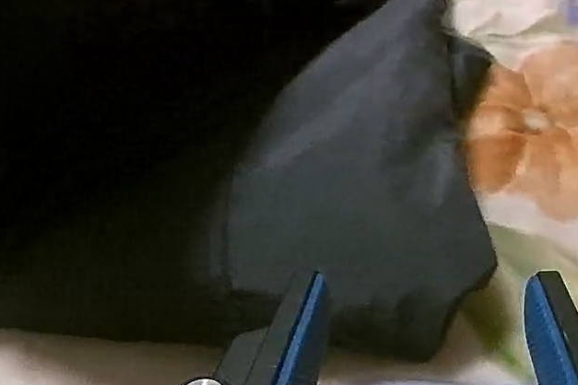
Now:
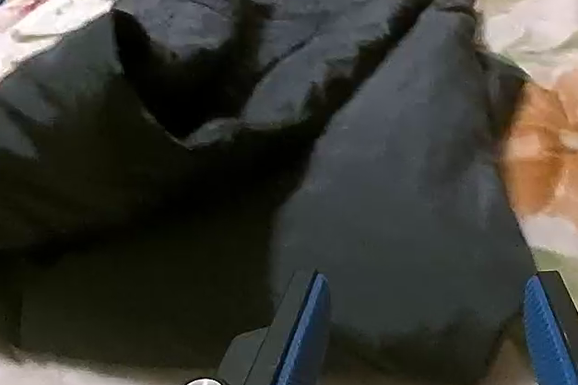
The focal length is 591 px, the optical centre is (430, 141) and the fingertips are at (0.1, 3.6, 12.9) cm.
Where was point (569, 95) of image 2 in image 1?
[534, 77]
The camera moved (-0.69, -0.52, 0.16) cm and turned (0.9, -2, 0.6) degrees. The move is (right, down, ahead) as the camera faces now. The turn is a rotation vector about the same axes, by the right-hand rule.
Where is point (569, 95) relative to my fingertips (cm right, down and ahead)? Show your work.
Same point in image 1: (534, 77)
Lens distortion: too large to triangulate
Depth ~ 29.3 cm
Right of the camera = (x - centre x) * depth / focal length = (569 - 430) * 29.3 / 591 = 6.9 cm
Down from the camera = (y - centre y) * depth / focal length = (95 - 141) * 29.3 / 591 = -2.3 cm
Offset = (right, down, depth) - fingertips = (6.9, -2.3, 29.3) - (0.1, 3.6, 12.9) = (6.8, -5.9, 16.4) cm
Between the fingers? no
